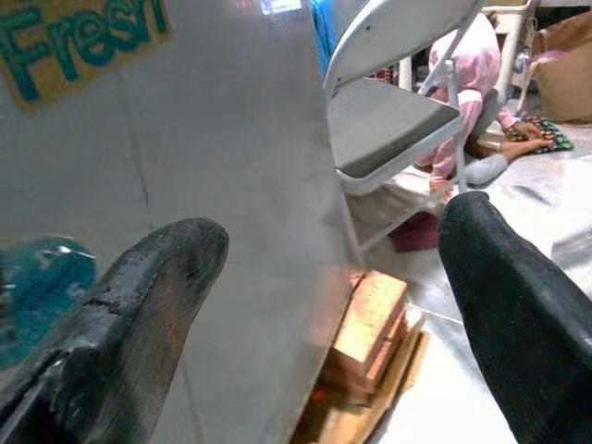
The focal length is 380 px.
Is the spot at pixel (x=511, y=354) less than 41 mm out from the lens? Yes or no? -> No.
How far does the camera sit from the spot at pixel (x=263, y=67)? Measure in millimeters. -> 360 mm.
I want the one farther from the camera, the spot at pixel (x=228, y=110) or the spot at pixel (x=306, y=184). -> The spot at pixel (x=306, y=184).
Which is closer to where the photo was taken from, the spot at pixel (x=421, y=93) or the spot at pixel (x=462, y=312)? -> The spot at pixel (x=462, y=312).
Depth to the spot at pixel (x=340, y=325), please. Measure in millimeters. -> 714 mm.
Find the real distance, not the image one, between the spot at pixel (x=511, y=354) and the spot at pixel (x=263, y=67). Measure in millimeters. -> 344 mm.
